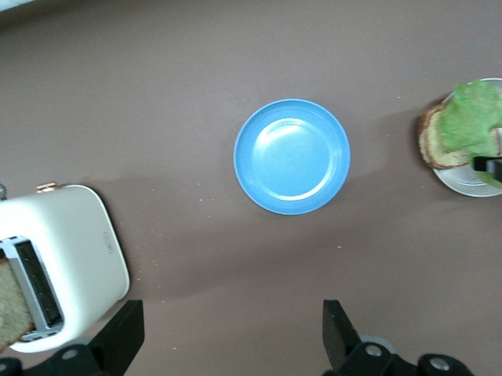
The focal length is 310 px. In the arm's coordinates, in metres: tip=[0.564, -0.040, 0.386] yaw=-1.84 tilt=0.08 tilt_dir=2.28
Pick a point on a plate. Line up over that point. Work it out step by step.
Plate: at (292, 152)
Going straight down, the gripper lands at: (257, 193)
Gap right in the image ~ 0.062 m
Gap up in the image ~ 0.070 m
Image right, in the arm's axes = (cos(yaw), sin(yaw)) = (cos(-1.84), sin(-1.84)) = (-0.266, -0.964)
Image up, in the arm's axes = (-sin(yaw), cos(yaw)) = (0.964, -0.266)
Move = gap right * image right + gap up * image up = 0.062 * (-0.266, -0.964) + 0.070 * (0.964, -0.266) = (0.051, -0.078) m
Goal = tip + move = (0.564, -0.040) + (0.051, -0.078) = (0.615, -0.118) m
Length of the move = sqrt(0.051**2 + (-0.078)**2) = 0.093 m
Lined up before moving (within 0.02 m)? 0.093 >= 0.02, so no
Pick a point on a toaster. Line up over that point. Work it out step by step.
Toaster: at (60, 246)
Going straight down, the gripper lands at: (257, 193)
Gap right in the image ~ -0.272 m
Gap up in the image ~ -0.048 m
Image right, in the arm's axes = (cos(yaw), sin(yaw)) = (cos(-1.84), sin(-1.84)) = (-0.266, -0.964)
Image up, in the arm's axes = (-sin(yaw), cos(yaw)) = (0.964, -0.266)
Move = gap right * image right + gap up * image up = -0.272 * (-0.266, -0.964) + (-0.048) * (0.964, -0.266) = (0.026, 0.275) m
Goal = tip + move = (0.564, -0.040) + (0.026, 0.275) = (0.590, 0.235) m
Length of the move = sqrt(0.026**2 + 0.275**2) = 0.276 m
Lined up before moving (within 0.02 m)? 0.276 >= 0.02, so no
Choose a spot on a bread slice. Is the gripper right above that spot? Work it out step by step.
Bread slice: at (16, 321)
Going straight down, the gripper lands at: (257, 193)
Gap right in the image ~ -0.324 m
Gap up in the image ~ -0.144 m
Image right, in the arm's axes = (cos(yaw), sin(yaw)) = (cos(-1.84), sin(-1.84)) = (-0.266, -0.964)
Image up, in the arm's axes = (-sin(yaw), cos(yaw)) = (0.964, -0.266)
Move = gap right * image right + gap up * image up = -0.324 * (-0.266, -0.964) + (-0.144) * (0.964, -0.266) = (-0.053, 0.351) m
Goal = tip + move = (0.564, -0.040) + (-0.053, 0.351) = (0.511, 0.311) m
Length of the move = sqrt((-0.053)**2 + 0.351**2) = 0.355 m
Lined up (within 0.02 m)? 0.355 >= 0.02, so no
